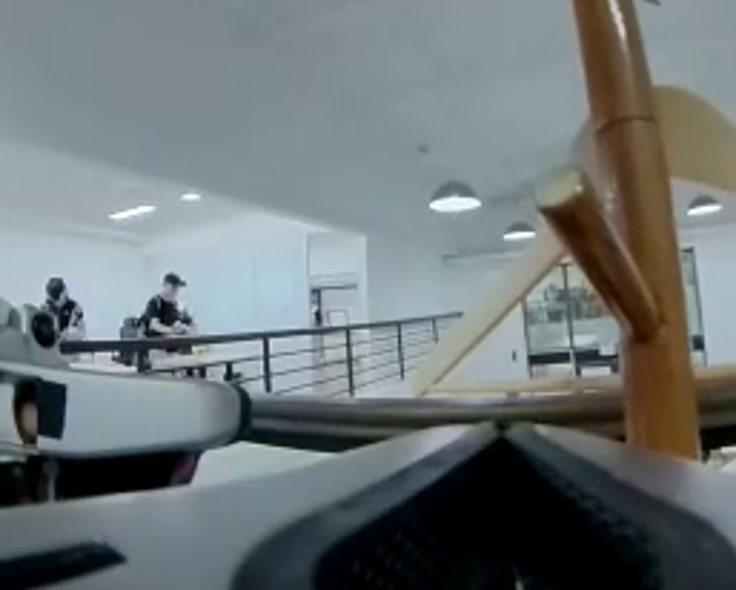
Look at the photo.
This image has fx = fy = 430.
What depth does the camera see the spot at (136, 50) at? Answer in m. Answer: Approximately 3.272 m.
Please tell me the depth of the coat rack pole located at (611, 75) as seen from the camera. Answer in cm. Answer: Approximately 15.3 cm.
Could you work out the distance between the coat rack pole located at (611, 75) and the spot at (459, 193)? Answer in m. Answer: Approximately 4.051 m.
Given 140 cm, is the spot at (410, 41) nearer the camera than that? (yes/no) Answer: No.
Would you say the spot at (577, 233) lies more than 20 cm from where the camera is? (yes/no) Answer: No.
